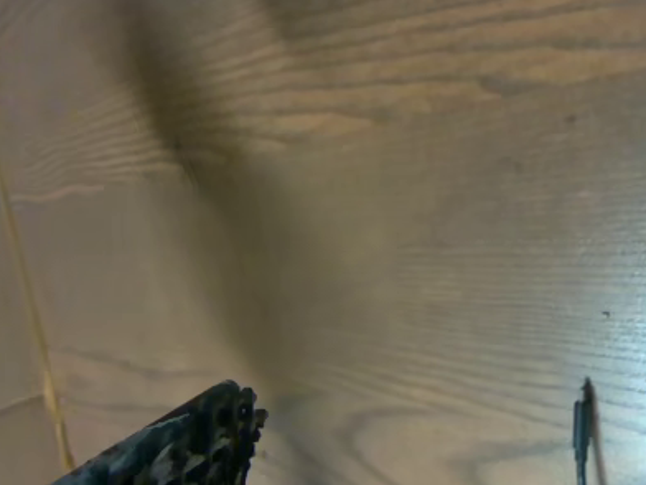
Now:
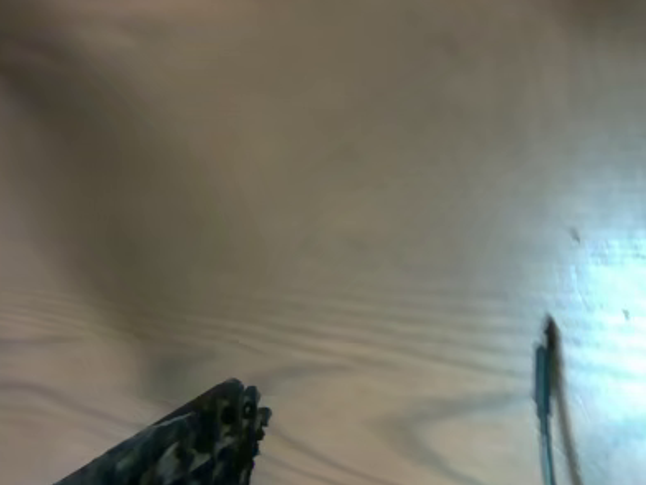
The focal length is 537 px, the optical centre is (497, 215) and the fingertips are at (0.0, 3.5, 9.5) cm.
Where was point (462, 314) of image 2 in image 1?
[518, 372]
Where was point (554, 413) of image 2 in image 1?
[590, 461]
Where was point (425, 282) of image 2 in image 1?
[490, 345]
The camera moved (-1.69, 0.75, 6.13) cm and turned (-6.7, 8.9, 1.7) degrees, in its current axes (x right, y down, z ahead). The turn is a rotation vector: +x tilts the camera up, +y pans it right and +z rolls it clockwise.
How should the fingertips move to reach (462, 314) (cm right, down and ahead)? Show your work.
In image 1: (518, 372)
Lens distortion: small
With the camera's turn undone = (518, 372) rotated by (6.7, -8.9, -1.7) degrees = (438, 307)
Parallax in x = 438 - 462 = -24 px
Pixels from centre = 438 - 497 = -59 px
Depth = (focal length * move right - pixels from centre * move ahead) / parallax = (537 * (-1.69) - (-59) * 6.13) / (-24) = (-907.53 - (-361.67)) / (-24) = -545.86 / (-24) = 22.7 cm
Right of the camera = (x - centre x) * depth / focal length = (462 - 497) * 22.7 / 537 = -1.5 cm
Down from the camera = (y - centre y) * depth / focal length = (314 - 215) * 22.7 / 537 = 4.2 cm
Offset = (right, down, depth) - fingertips = (-1.5, 4.2, 22.7) - (0.0, 3.5, 9.5) = (-1.5, 0.7, 13.2) cm
Would the fingertips close on that exact spot? no
